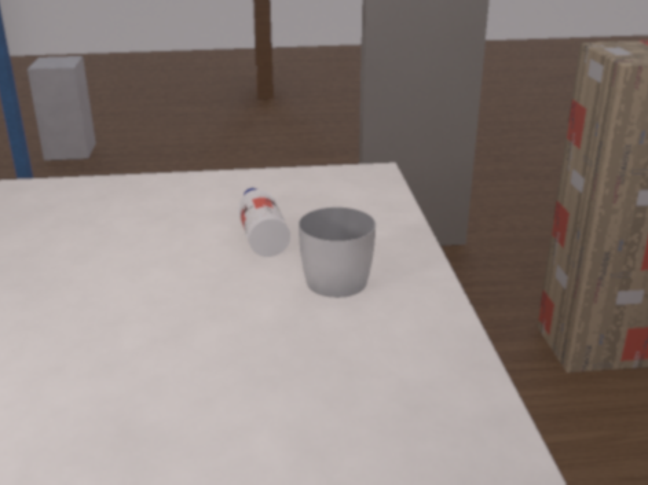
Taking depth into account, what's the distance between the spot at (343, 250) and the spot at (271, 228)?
7 in.
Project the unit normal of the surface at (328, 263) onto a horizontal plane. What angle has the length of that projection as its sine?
85°.
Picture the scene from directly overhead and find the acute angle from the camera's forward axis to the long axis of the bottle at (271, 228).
15°.
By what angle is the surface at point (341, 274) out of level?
83°.
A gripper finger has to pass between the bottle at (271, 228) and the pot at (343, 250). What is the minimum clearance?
2 in.
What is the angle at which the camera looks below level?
28°.
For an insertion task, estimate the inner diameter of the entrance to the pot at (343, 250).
4 in.
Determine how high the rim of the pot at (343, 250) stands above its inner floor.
3 in.
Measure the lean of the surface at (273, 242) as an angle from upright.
0°.
